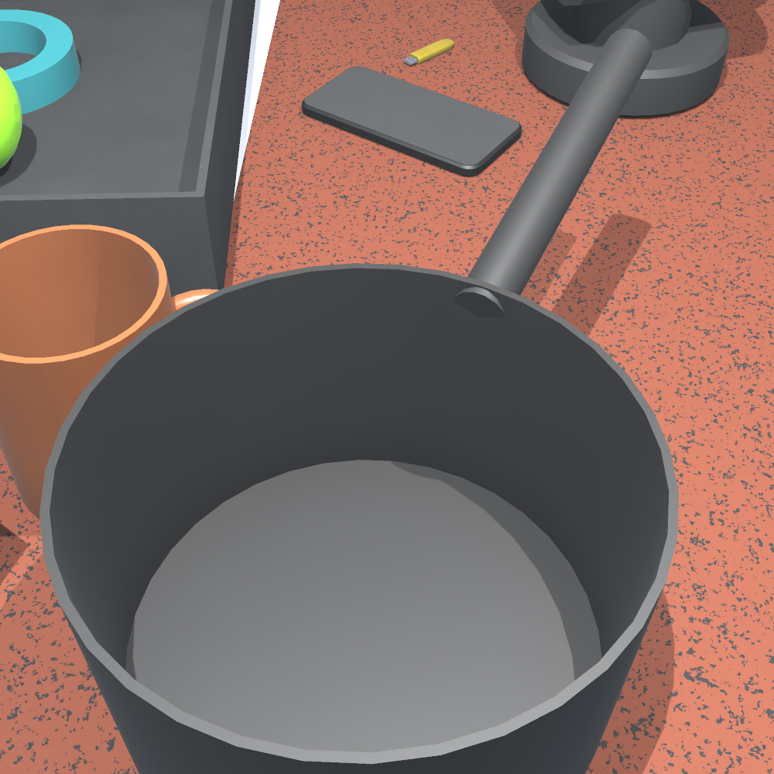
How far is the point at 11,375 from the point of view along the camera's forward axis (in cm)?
37.5

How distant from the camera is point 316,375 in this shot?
428mm

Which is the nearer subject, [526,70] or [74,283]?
[74,283]

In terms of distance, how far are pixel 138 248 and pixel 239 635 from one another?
0.164 meters

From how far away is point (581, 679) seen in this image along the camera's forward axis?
27.1 centimetres

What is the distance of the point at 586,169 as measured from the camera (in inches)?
16.90

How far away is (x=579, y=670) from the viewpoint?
1.294ft

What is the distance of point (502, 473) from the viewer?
443mm

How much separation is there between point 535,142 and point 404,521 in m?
0.325

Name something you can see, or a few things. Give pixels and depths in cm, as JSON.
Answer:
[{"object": "plug", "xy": [429, 52], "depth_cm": 74.0}, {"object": "pot", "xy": [371, 511], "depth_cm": 44.8}]

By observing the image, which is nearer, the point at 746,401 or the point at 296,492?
the point at 296,492

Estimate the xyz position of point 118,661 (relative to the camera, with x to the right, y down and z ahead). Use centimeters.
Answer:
(-10.1, 10.3, 38.2)

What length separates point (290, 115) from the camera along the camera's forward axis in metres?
0.688

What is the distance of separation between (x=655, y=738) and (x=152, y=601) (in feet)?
0.672

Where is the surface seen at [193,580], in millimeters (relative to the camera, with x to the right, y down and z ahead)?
(-81, 81, 422)

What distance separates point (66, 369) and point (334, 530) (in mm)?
136

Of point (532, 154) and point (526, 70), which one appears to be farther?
point (526, 70)

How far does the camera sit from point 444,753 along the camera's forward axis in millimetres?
256
